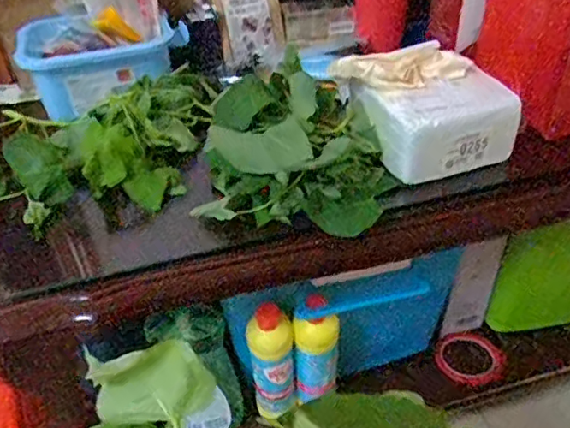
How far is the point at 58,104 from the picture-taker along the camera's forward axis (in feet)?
2.312

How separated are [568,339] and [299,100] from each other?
24.17 inches

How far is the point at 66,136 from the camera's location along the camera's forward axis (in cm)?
66.6

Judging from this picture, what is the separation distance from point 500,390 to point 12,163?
0.790m

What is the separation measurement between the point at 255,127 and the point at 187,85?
0.208 metres

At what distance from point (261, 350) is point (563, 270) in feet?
1.555

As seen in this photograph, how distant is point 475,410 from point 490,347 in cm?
10.3

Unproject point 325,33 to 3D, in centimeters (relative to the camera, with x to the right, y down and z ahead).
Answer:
(6.7, -29.5, 88.8)

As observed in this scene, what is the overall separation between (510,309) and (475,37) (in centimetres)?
43.0

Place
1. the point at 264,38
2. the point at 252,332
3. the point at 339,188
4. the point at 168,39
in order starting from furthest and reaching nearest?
1. the point at 264,38
2. the point at 168,39
3. the point at 252,332
4. the point at 339,188

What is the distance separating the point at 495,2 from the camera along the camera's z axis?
724mm

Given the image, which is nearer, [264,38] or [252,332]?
[252,332]

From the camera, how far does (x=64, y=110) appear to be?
2.324 feet

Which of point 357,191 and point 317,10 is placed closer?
point 357,191

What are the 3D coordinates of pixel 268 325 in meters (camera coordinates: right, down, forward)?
(-0.021, 0.139, 0.674)

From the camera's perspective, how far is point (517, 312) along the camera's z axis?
88.1 centimetres

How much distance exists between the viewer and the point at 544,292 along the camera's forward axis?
0.844 metres

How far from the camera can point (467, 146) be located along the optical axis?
589 millimetres

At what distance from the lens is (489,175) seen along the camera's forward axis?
613mm

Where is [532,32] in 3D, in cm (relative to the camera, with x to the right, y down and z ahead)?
(30.5, -22.3, 66.8)

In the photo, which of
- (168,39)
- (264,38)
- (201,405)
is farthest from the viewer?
(264,38)

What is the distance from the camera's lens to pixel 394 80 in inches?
24.34
